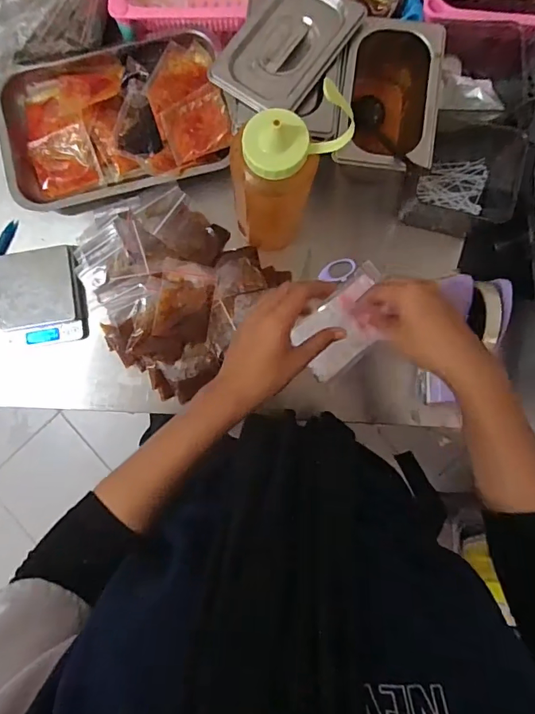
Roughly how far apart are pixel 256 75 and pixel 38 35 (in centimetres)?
27.8

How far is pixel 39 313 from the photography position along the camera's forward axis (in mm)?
566

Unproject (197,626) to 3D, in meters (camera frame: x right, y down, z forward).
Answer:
(-0.050, 0.185, 0.327)

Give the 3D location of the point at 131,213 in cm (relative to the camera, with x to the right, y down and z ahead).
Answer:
(-17.2, -18.2, 55.9)

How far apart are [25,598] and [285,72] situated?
1.781 ft

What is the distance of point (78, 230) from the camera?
23.41 inches

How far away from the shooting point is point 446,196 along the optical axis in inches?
23.43

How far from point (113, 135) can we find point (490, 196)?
0.49 meters

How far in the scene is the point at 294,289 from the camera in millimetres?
414

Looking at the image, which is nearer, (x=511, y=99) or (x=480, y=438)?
(x=480, y=438)

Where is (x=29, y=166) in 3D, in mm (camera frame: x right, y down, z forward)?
(-314, -251, 574)

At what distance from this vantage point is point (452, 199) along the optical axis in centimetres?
59.5

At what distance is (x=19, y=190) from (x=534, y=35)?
636 mm

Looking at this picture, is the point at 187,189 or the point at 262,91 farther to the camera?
the point at 187,189

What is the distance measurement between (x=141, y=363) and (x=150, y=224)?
17.6 centimetres

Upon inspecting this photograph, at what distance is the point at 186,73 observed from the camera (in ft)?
1.87

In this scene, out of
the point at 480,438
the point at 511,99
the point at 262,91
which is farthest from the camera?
the point at 511,99

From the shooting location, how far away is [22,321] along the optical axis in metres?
0.57

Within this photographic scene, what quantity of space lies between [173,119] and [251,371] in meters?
0.38

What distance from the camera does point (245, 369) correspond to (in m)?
0.41

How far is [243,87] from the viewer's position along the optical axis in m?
0.48

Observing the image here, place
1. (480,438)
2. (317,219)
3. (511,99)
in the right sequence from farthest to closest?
(317,219), (511,99), (480,438)
